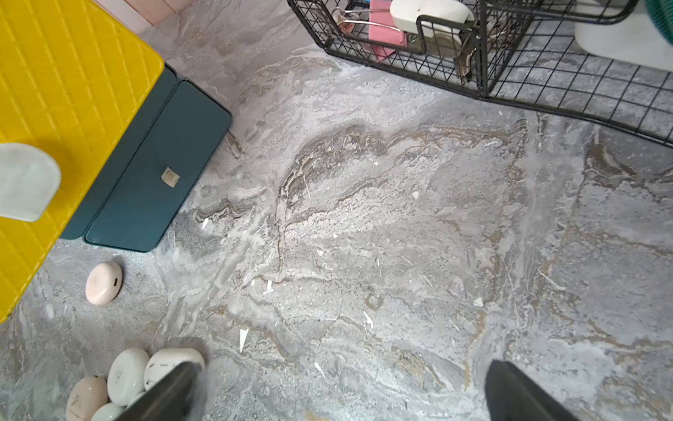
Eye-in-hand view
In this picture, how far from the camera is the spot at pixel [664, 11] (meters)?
around 0.122 m
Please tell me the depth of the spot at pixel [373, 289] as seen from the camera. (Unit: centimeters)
around 24.6 cm
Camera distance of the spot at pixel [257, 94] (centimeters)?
around 37.7 cm
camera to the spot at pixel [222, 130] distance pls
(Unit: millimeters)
around 375 mm
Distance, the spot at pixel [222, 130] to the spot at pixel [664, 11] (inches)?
around 14.7 in
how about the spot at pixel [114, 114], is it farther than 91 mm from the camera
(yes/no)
yes
